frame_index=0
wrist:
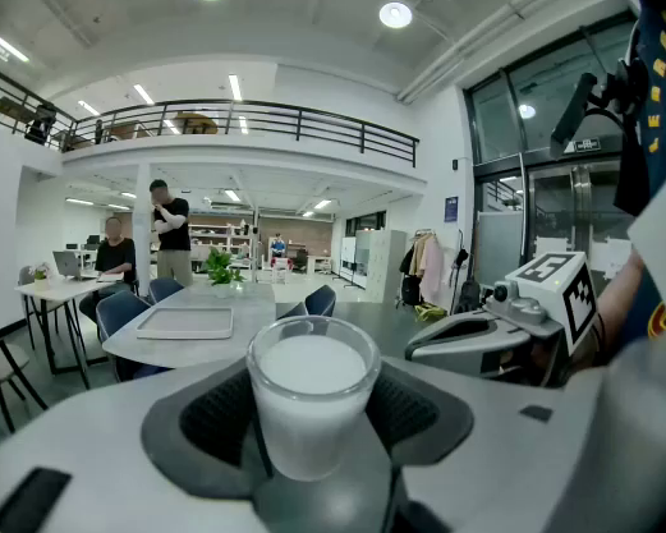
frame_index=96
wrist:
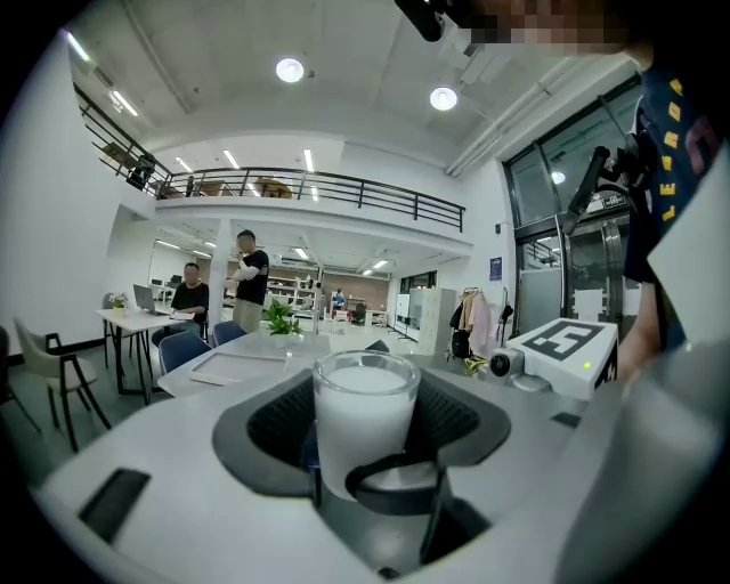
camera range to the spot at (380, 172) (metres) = 3.63
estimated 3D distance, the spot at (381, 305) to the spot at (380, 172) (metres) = 4.57
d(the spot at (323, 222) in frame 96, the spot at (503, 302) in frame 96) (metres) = 3.46
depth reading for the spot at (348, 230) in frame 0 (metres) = 6.68
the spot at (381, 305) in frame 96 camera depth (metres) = 6.68
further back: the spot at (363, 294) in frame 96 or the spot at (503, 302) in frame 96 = spot at (363, 294) in frame 96
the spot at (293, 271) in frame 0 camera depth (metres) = 6.53
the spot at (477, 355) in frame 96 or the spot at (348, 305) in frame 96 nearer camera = spot at (477, 355) in frame 96
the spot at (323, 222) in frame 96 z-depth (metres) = 3.09
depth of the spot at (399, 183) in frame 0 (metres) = 3.62
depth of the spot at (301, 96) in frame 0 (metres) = 3.06
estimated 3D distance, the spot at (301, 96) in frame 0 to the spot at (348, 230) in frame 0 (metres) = 4.34
